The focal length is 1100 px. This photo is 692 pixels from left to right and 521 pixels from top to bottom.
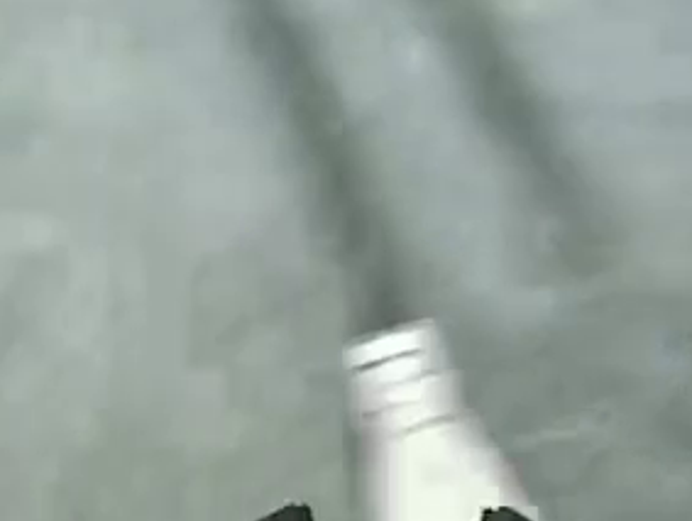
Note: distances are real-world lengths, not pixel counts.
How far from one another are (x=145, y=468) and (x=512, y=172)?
0.239ft

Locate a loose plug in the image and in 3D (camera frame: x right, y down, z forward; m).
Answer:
(404, 441), at (0.009, 0.028, 0.168)

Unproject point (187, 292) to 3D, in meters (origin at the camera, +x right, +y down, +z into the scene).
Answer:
(-0.024, 0.005, 0.167)

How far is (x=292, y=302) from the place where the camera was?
0.169 metres

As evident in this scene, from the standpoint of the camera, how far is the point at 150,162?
0.165 meters

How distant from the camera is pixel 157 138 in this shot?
16.5 cm

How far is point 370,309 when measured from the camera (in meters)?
0.171

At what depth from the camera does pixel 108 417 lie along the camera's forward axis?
0.166m

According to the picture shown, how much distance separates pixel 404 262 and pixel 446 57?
32 mm

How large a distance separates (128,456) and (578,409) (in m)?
0.072

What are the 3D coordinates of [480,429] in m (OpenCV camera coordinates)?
(0.022, 0.027, 0.175)

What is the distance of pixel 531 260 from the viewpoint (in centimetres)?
17.5

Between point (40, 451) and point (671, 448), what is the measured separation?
101 mm

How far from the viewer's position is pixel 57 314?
0.164 m

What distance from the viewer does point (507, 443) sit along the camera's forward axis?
6.94 inches
